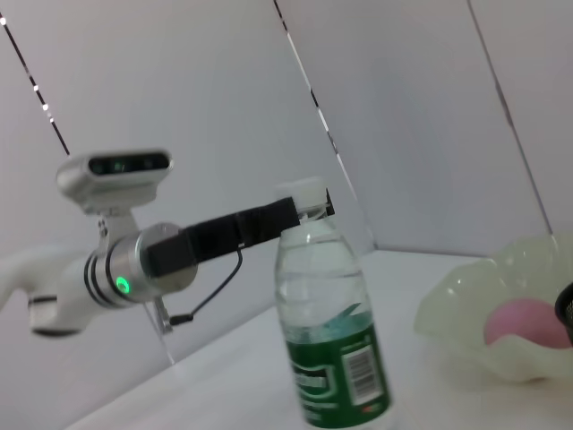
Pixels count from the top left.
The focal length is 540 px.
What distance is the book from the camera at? No book visible
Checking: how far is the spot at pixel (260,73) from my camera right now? 35.4 inches
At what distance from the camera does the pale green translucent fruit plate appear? 20.5 inches
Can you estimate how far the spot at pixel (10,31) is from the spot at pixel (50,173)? 8.0 inches
